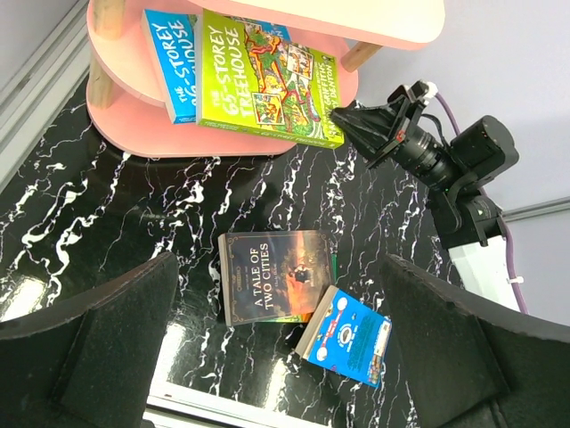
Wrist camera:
Q: If the photo were a map with north at the top, would the green book at (x=265, y=85) be south of the blue book at (x=345, y=338)?
(A) yes (B) no
A: (B)
Q: A robot reported the green book at (x=265, y=85) as the more distant object compared with the blue book at (x=345, y=338). Was that report accurate?
(A) yes (B) no
A: (B)
